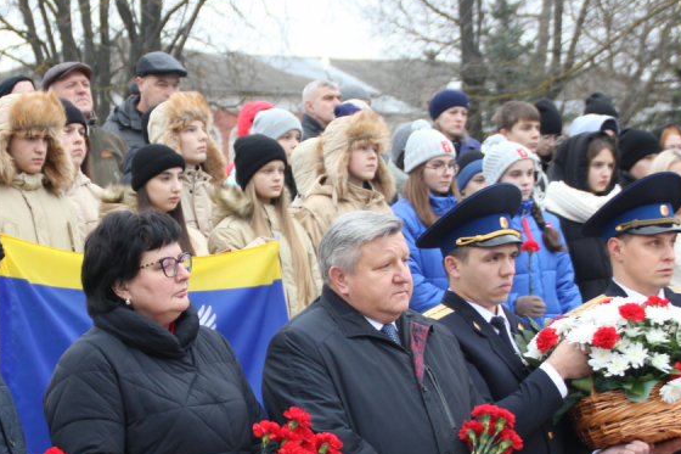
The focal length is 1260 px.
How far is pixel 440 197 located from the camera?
755 cm

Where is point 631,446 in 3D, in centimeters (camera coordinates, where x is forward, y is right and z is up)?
(478, 109, -82)

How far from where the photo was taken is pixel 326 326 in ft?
14.5

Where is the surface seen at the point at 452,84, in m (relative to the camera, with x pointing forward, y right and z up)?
(26.70, 2.31, 2.94)

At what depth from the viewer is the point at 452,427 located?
172 inches

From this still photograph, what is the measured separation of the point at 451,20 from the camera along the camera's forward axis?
92.7 ft

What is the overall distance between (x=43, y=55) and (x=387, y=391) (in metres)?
18.9

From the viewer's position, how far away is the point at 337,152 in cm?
763

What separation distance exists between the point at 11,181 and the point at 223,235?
128 cm

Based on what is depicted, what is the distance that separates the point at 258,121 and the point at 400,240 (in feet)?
16.0

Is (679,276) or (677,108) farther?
(677,108)

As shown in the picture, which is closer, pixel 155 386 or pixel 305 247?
pixel 155 386

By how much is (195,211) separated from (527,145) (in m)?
3.18

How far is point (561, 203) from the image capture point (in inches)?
323

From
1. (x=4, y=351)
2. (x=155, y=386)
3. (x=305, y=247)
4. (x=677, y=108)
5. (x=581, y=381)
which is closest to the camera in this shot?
(x=155, y=386)

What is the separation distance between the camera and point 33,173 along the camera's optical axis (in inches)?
260

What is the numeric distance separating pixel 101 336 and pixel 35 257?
89.1 inches

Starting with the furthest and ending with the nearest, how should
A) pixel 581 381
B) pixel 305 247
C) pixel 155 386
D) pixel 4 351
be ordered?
pixel 305 247 → pixel 4 351 → pixel 581 381 → pixel 155 386

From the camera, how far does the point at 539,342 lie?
193 inches

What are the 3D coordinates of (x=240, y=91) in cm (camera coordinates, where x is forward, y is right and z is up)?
(2332, -186, 249)

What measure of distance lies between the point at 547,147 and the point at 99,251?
7.31m

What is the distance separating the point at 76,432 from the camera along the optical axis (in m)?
3.86

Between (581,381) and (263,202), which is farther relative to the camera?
(263,202)
